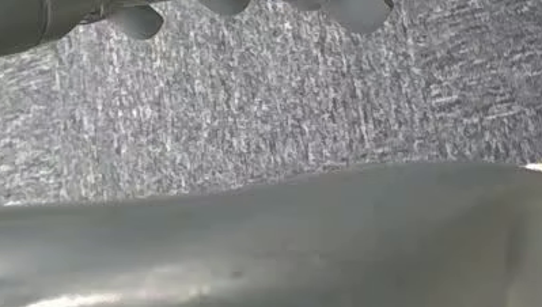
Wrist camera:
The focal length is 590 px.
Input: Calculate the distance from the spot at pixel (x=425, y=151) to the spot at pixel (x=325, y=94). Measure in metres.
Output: 0.134 m
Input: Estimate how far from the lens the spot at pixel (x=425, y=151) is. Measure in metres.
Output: 0.652 m
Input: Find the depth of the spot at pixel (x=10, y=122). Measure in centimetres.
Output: 85.1 cm
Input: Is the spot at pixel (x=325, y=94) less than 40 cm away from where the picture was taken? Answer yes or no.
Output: no
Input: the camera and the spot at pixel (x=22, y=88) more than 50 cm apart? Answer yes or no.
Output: yes
